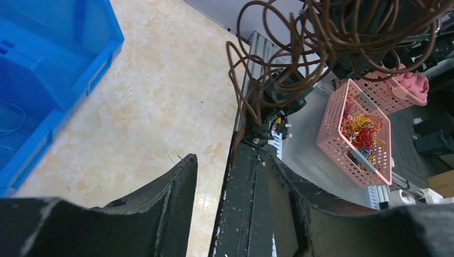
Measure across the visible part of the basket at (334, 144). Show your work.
Physical size ≈ 25.1 cm
Opposite edges: (327, 105), (391, 171)
Size in pixels = √((391 - 327)² + (171 - 105)²) = 92 px
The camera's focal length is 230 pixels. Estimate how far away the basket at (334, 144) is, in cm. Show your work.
Distance from the camera = focal length · physical size / size in pixels = 230 · 25.1 / 92 = 62.8 cm
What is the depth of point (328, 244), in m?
0.06
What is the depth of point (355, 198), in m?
0.63
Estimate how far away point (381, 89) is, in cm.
76.7
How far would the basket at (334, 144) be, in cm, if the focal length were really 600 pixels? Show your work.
Distance from the camera = focal length · physical size / size in pixels = 600 · 25.1 / 92 = 163.7 cm
